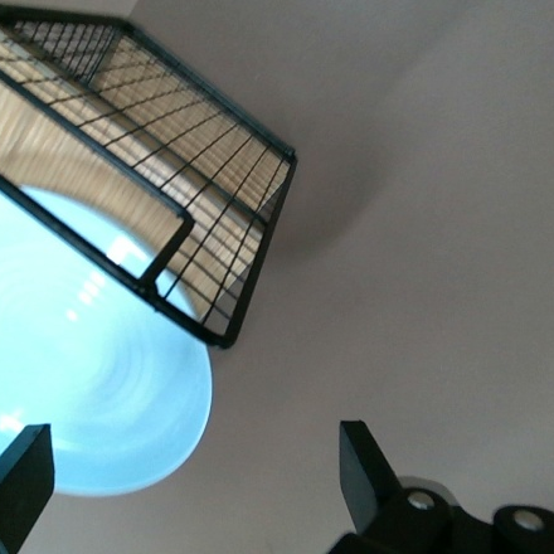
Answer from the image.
- I need the approach-axis distance from the fingertips to the plate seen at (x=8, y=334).
[1] 100 mm
[2] 60 mm
- 1
- Relative to the gripper's current aim, how far over and up or down is the plate?
[1] 107 mm to the left, 5 mm up
[2] 107 mm to the right, 5 mm up
- 1
